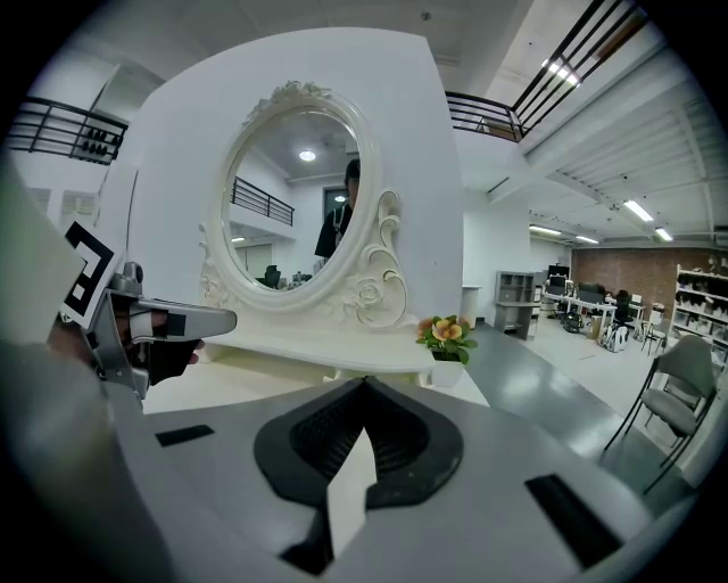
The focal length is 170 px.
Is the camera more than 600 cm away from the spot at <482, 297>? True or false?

false

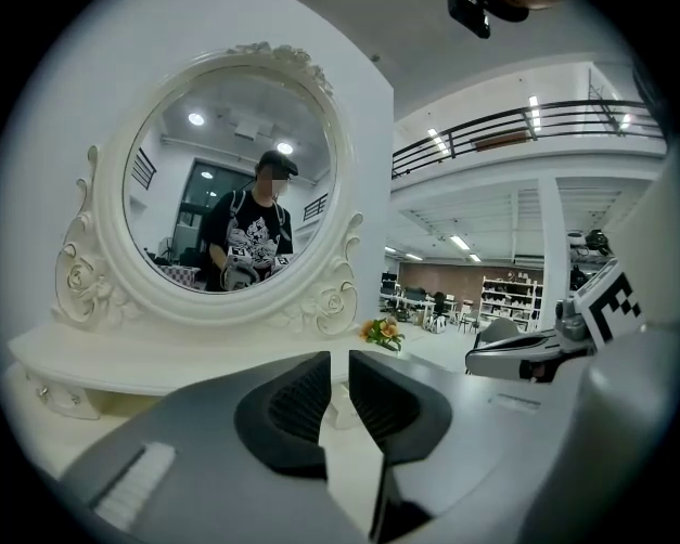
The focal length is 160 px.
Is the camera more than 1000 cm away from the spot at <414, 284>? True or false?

false

